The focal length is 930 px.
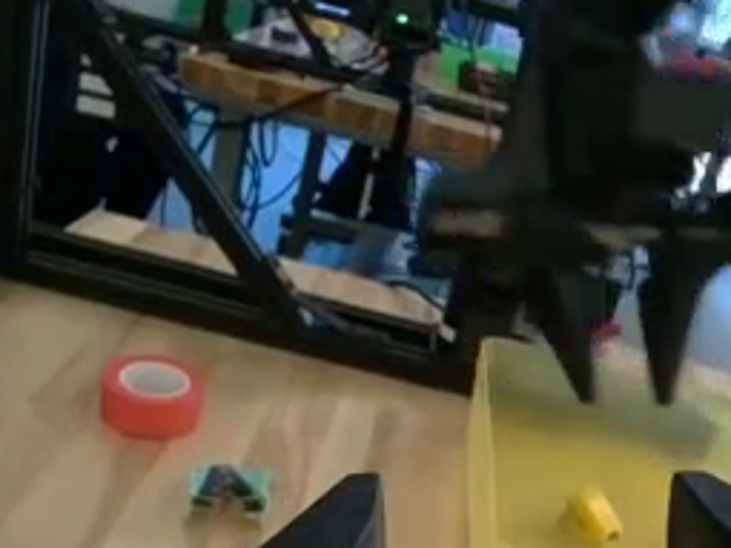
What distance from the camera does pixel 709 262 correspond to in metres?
0.401

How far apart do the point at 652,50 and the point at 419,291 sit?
0.450 m

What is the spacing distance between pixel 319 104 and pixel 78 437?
117.5 cm

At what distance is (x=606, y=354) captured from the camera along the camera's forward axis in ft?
2.289

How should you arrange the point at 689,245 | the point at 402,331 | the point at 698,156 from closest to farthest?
the point at 698,156 → the point at 689,245 → the point at 402,331

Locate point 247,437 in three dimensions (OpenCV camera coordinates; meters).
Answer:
(-0.071, 0.101, 0.580)

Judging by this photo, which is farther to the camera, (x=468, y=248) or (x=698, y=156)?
(x=468, y=248)

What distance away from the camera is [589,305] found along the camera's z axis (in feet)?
1.280

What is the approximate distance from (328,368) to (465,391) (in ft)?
0.339

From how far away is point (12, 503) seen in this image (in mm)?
480

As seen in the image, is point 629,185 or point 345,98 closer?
point 629,185

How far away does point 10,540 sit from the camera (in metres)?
0.454

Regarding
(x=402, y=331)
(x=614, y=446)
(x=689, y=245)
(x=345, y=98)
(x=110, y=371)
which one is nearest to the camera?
(x=689, y=245)

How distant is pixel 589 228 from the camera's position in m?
0.399

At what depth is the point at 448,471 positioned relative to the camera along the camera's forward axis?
58.8cm

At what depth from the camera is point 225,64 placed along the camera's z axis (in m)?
1.703

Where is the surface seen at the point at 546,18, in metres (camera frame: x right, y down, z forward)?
(0.085, -0.118, 0.439)

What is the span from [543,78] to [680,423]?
0.337 m

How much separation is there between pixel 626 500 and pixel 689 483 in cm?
52.3

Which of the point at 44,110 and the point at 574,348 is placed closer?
the point at 574,348

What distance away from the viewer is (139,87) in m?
0.666

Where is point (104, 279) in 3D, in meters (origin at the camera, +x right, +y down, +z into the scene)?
(-0.190, 0.006, 0.714)

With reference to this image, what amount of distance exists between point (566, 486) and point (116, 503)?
28.2 centimetres
